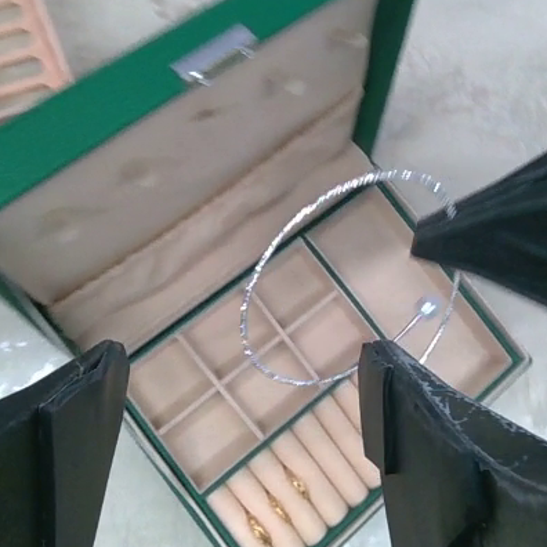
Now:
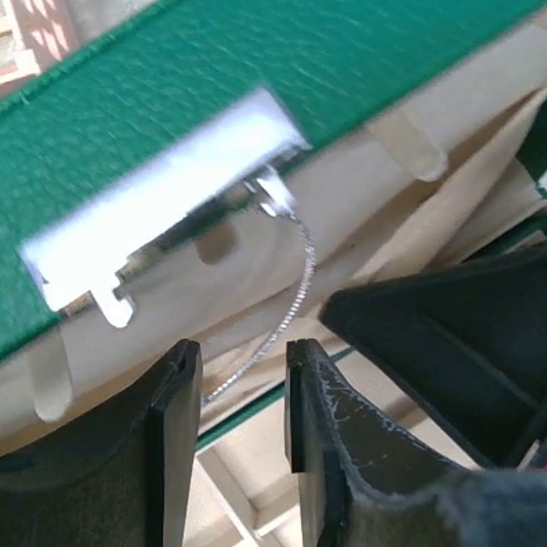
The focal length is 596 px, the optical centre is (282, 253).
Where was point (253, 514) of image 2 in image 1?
[216, 375]
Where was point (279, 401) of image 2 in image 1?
[228, 299]
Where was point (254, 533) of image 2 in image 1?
[219, 384]
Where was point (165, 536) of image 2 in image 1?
on the gripper
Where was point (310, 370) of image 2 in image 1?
on the gripper
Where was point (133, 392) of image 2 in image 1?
on the gripper
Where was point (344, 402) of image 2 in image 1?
on the gripper
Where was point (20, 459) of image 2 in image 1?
on the gripper
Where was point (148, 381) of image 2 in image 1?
on the gripper
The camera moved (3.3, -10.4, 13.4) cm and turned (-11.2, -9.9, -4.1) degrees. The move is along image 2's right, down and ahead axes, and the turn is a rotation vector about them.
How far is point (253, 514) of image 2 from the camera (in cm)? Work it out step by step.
In image 1: (216, 375)
Lens distortion: small
With the camera's turn undone = (216, 375) rotated by (11.2, 9.9, 4.1) degrees = (316, 255)
Shift in y = 255 - 514 = -259 px
Pixels from centre = 255 - 253 = 2 px
Depth = (focal length * move down - pixels from centre * move ahead) / shift = (596 * (-10.4) - 2 * 13.4) / (-259) = (-6198.4 - 26.8) / (-259) = -6225.2 / (-259) = 24.0 cm
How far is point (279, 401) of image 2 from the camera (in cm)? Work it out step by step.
In image 1: (228, 299)
Lens distortion: small
With the camera's turn undone = (228, 299) rotated by (11.2, 9.9, 4.1) degrees = (333, 182)
Shift in y = 182 - 401 = -219 px
Pixels from centre = 182 - 253 = -71 px
Depth = (focal length * move down - pixels from centre * move ahead) / shift = (596 * (-10.4) - (-71) * 13.4) / (-219) = (-6198.4 - (-951.4)) / (-219) = -5247 / (-219) = 24.0 cm
